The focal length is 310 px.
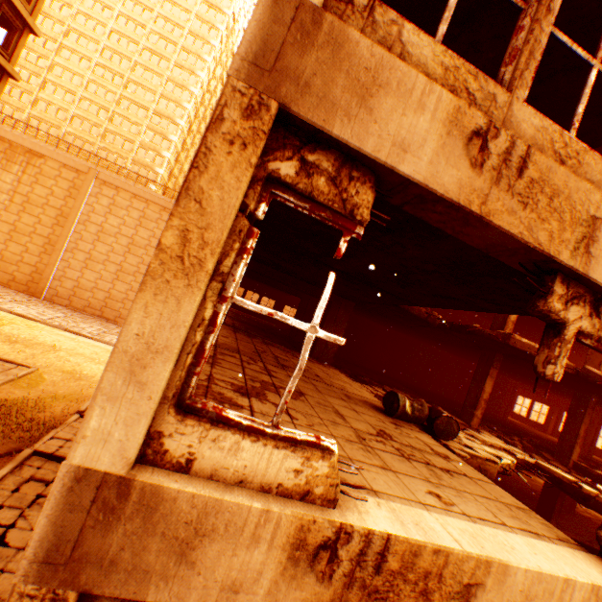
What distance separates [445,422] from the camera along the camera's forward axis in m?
6.79

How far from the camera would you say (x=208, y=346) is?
1.99 metres

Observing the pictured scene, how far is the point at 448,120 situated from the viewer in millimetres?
2129

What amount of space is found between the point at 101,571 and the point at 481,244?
3435 millimetres

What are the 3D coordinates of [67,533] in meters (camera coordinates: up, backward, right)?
(-1.26, -1.67, -1.27)

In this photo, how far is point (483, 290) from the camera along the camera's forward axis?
469 cm

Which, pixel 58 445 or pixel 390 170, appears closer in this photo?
pixel 390 170

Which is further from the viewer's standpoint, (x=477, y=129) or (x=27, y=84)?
(x=27, y=84)

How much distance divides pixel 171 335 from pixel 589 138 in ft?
22.7

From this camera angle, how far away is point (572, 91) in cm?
439

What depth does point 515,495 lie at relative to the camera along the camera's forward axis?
15068 mm

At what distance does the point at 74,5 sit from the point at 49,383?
59914 millimetres

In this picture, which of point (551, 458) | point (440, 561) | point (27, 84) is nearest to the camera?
point (440, 561)

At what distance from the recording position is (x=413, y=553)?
2181 millimetres

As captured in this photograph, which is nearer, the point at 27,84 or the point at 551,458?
the point at 551,458

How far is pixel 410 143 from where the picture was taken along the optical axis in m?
2.07

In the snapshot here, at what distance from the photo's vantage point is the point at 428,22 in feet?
13.9

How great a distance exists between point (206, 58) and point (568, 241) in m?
67.0

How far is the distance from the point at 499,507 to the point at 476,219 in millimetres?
3557

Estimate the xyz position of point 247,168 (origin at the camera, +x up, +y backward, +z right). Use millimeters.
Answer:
(787, -1826, -320)

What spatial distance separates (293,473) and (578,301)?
9.06ft

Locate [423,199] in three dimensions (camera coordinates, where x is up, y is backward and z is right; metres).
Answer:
(0.75, -2.26, 0.90)

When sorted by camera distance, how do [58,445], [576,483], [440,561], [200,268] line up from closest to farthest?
[200,268]
[440,561]
[576,483]
[58,445]
